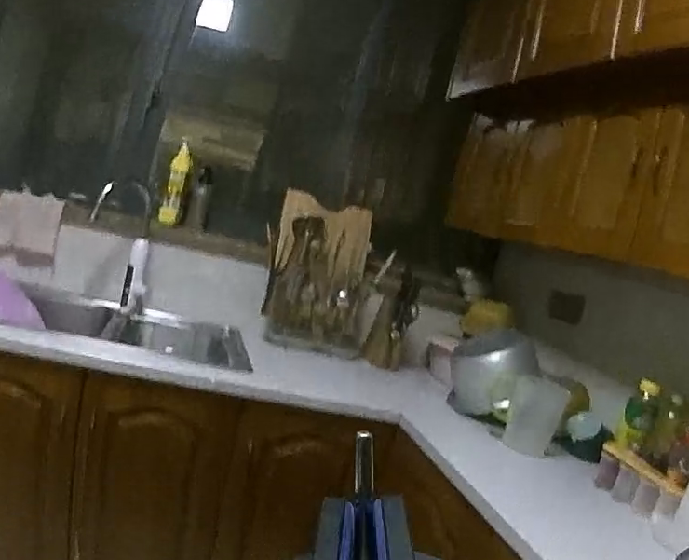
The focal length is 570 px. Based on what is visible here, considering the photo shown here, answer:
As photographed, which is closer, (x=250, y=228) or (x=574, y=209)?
(x=574, y=209)

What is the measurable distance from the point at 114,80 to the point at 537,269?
1533mm

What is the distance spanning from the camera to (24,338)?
3.519 ft

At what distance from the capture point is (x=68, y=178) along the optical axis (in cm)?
169.2

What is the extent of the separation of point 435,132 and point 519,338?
0.91 meters

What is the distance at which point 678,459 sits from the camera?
103.1 cm

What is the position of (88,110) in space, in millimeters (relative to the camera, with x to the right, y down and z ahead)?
(-825, -576, 1696)

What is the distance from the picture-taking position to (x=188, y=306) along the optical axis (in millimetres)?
1670

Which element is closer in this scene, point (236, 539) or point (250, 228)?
point (236, 539)

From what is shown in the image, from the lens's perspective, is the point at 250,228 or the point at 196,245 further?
the point at 250,228

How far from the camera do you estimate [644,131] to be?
1112 millimetres

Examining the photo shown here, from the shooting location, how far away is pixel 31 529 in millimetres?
1106

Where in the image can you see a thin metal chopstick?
(361, 463)

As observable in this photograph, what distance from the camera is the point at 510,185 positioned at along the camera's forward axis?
5.236 feet

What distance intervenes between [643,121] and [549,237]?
388 millimetres

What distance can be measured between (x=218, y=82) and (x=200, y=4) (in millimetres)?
297

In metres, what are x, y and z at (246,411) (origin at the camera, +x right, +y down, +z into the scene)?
(-0.214, 0.281, 1.210)

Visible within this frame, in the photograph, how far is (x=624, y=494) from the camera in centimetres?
100.0
